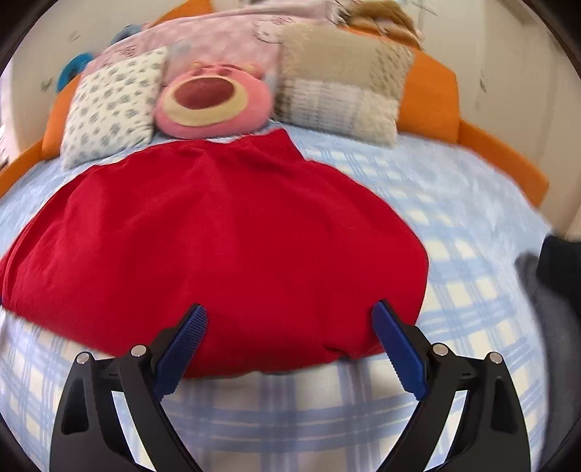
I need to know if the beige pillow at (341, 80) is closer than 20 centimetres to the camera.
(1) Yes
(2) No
2
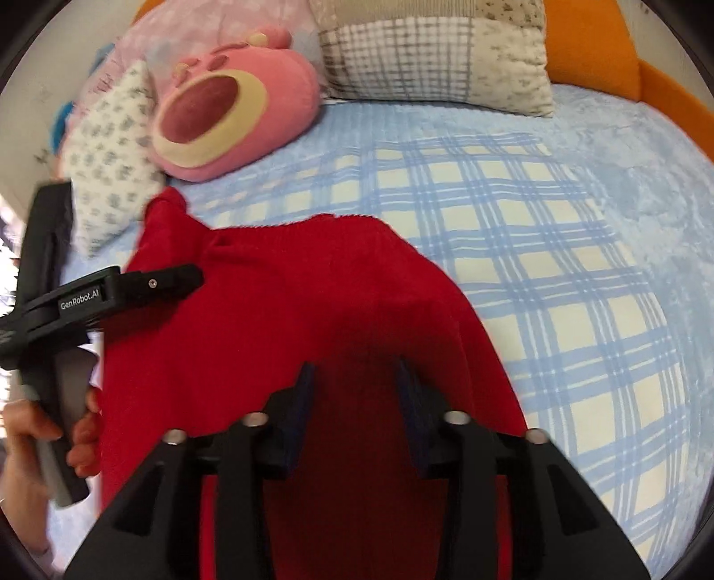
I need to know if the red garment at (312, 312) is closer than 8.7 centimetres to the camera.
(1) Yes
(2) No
2
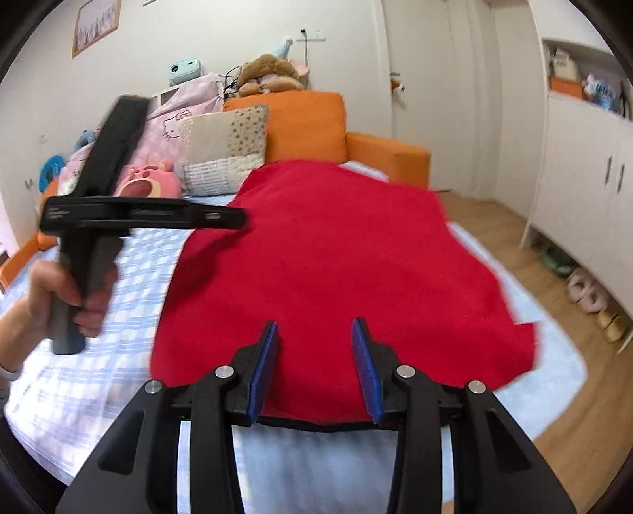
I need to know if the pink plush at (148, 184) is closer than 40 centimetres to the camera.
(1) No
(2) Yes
1
